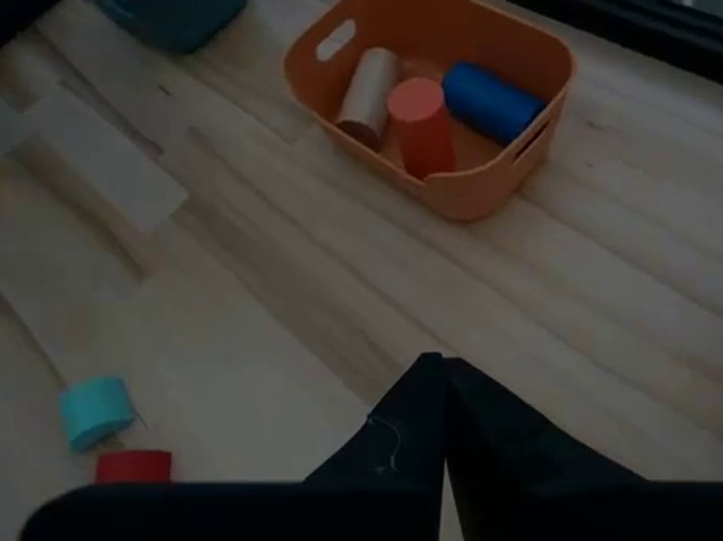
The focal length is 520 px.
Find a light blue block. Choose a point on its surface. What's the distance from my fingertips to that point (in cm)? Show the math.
Where the fingertips would meet: pixel (447, 375), depth ≈ 10.9 cm
Light blue block: pixel (97, 409), depth ≈ 27.8 cm
Ahead = object depth − fingertip depth = 27.8 − 10.9 = 16.9 cm
Right of the fingertips ≈ -17.4 cm
Down from the fingertips ≈ 4.8 cm
Distance = √(ahead² + right² + down²) = √(16.9² + (-17.4)² + 4.8²) = 24.7 cm
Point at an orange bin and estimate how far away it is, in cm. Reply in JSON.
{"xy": [441, 32], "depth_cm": 32.0}
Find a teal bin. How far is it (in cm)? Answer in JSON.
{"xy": [174, 24], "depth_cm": 39.0}
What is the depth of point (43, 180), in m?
0.389
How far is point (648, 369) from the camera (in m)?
0.245
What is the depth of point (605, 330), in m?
0.257
